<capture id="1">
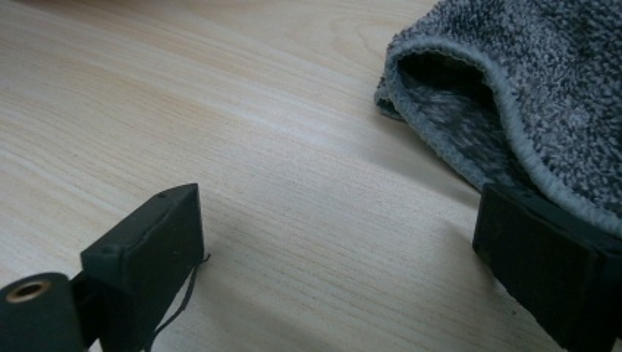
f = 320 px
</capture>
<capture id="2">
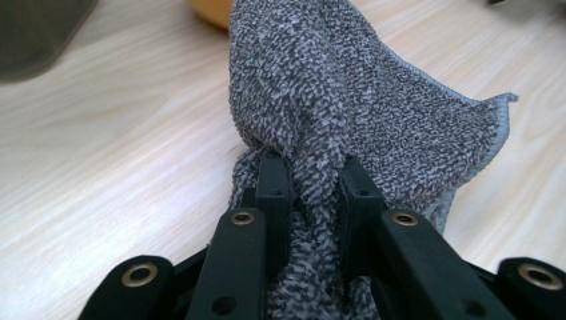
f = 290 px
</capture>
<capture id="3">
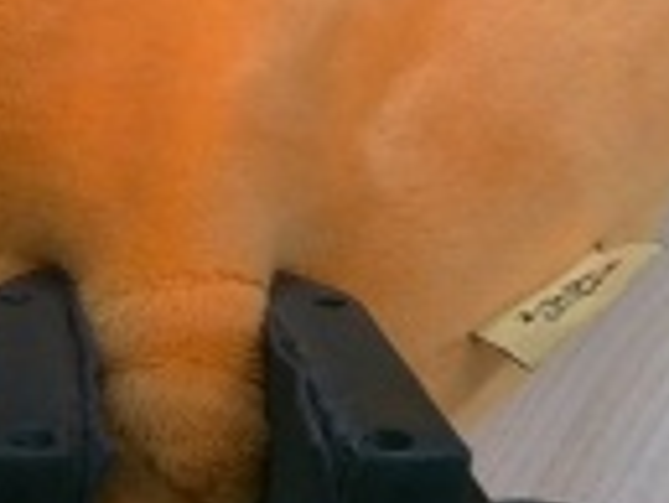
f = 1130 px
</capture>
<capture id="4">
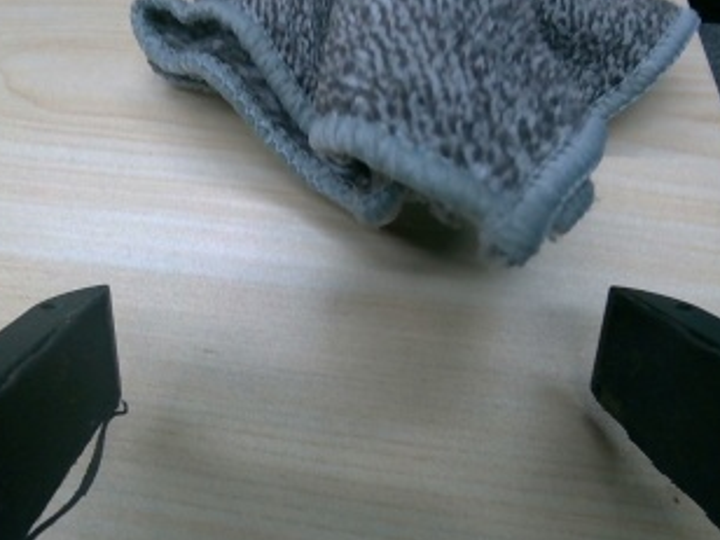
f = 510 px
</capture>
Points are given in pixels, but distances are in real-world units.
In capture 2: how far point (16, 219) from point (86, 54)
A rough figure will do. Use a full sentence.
Measured in 3D, the distance from point (16, 219) to point (86, 54) is 121 millimeters.
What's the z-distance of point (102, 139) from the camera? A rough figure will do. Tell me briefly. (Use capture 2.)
Measured from the camera, point (102, 139) is 160 millimeters away.
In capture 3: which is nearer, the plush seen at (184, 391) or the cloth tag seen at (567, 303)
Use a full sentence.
Between the plush seen at (184, 391) and the cloth tag seen at (567, 303), the one closer to the camera is the plush.
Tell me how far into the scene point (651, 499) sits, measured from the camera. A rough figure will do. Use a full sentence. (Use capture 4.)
From where the picture was taken, point (651, 499) is about 100 millimeters away.
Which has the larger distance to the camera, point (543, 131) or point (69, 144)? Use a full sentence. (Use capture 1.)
Checking point (543, 131) against point (69, 144), the farther from the camera turns out to be point (69, 144).
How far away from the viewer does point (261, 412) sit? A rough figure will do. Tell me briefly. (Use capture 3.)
The image puts point (261, 412) at a depth of 93 millimeters.
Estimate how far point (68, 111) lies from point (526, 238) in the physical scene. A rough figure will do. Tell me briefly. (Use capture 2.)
Point (526, 238) and point (68, 111) sit about 263 millimeters from each other.
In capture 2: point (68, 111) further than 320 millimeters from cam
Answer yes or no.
no
